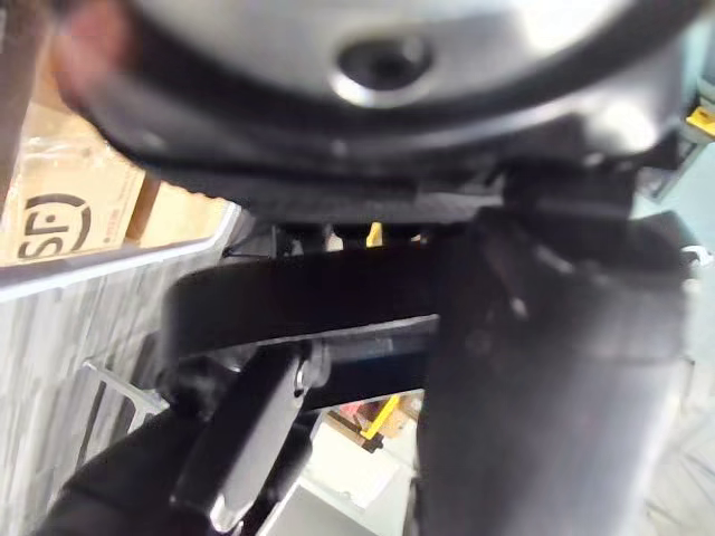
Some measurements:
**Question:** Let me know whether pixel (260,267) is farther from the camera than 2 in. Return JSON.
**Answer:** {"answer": true}

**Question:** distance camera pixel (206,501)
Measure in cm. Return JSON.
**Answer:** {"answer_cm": 9.0}

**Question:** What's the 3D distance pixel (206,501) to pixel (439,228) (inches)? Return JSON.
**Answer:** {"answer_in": 4.0}

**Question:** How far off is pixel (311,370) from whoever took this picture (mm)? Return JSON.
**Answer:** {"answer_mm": 164}

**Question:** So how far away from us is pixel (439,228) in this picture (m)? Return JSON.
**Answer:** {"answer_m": 0.104}

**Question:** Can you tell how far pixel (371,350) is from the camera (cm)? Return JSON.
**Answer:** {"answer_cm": 21.4}

